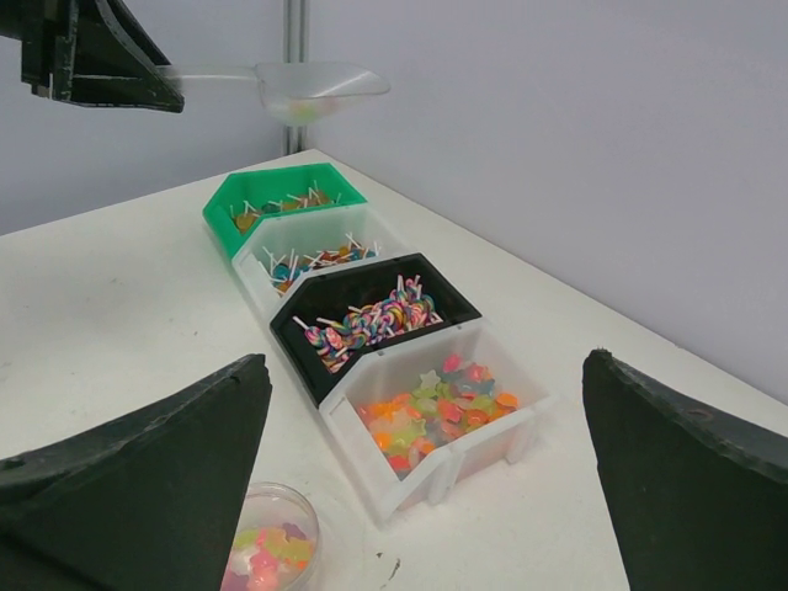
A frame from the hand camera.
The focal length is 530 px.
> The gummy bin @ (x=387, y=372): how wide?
About 13.1 centimetres.
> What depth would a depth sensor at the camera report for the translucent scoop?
About 42.6 centimetres.
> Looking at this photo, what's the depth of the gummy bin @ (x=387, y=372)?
About 49.1 centimetres.
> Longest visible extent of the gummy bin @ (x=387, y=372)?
About 18.6 centimetres.
